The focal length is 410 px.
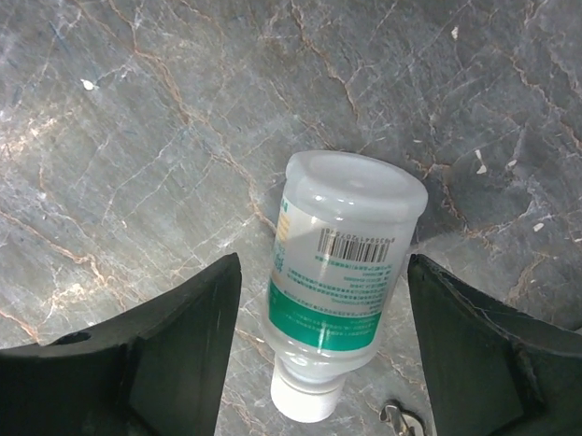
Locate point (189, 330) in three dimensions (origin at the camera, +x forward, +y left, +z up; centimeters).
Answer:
(9.6, 2.3, -2.6)

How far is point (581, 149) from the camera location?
12.9cm

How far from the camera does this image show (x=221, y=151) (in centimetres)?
16.0

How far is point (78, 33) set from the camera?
0.509 feet

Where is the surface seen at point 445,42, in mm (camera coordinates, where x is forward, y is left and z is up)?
(127, -50, 57)

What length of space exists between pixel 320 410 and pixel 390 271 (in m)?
0.068

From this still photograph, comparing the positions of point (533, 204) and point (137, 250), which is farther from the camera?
point (137, 250)

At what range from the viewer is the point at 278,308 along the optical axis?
13.0cm

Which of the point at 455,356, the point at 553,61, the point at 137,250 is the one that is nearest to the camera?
the point at 455,356

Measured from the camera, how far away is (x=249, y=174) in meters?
0.161

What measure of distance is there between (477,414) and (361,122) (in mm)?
99

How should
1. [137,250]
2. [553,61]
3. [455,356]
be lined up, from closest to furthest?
[455,356]
[553,61]
[137,250]

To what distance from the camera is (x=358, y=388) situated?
192 millimetres

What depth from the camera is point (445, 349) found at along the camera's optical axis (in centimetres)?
10.0

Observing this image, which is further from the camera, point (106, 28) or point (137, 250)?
point (137, 250)

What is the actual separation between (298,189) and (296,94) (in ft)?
0.149

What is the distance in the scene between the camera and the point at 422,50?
5.09 inches

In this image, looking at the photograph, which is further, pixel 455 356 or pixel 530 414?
pixel 455 356

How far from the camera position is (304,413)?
0.152 metres

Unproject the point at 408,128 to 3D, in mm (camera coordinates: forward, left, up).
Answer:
(140, -42, 32)

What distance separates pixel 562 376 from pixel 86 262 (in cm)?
19.9

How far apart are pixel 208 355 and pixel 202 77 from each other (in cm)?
9.7

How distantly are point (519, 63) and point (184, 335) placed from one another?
0.419ft
